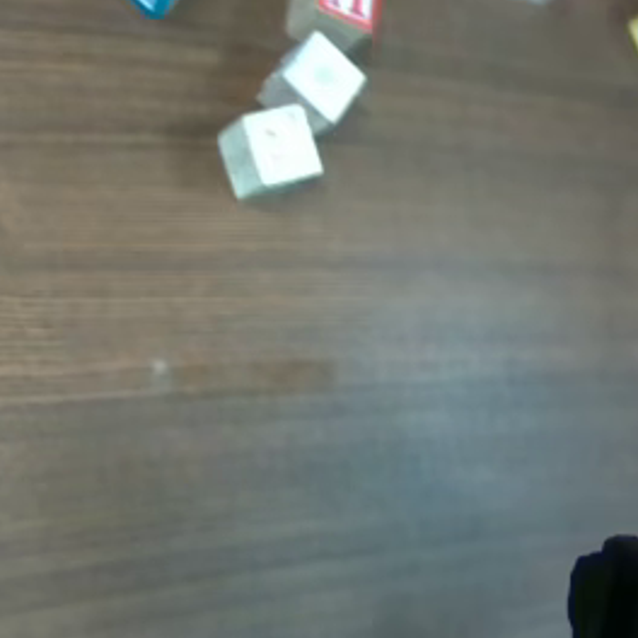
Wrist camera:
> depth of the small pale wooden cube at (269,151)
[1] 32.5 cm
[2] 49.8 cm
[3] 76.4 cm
1
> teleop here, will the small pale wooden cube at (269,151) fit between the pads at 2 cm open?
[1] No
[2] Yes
1
